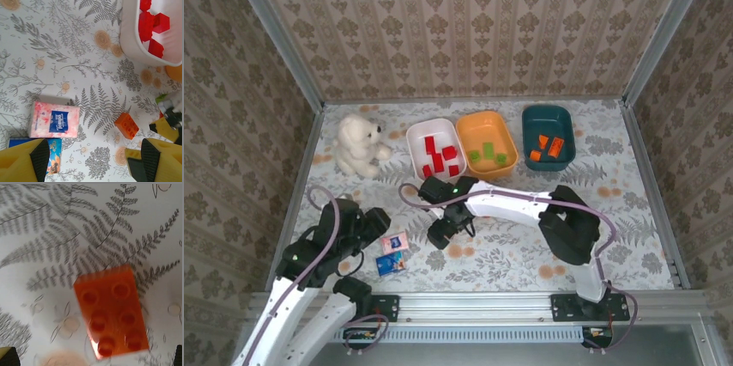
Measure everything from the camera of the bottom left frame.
### Along the gripper's pointing direction, how far is the fingertip plane from the glossy six-stud orange brick seen at (x=110, y=311)? (in inches)
0.6

### In the wrist cam, what up/down offset separates the end effector's pointing axis from the glossy six-stud orange brick seen at (x=110, y=311)? (in inches) Count up as positive.
+0.6

